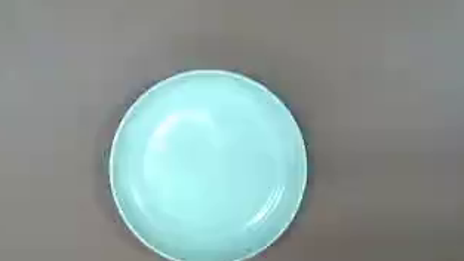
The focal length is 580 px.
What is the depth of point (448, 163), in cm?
60.3
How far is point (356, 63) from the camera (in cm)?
58.7
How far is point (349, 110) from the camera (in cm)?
59.4
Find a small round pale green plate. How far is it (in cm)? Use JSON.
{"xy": [206, 153], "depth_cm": 59.0}
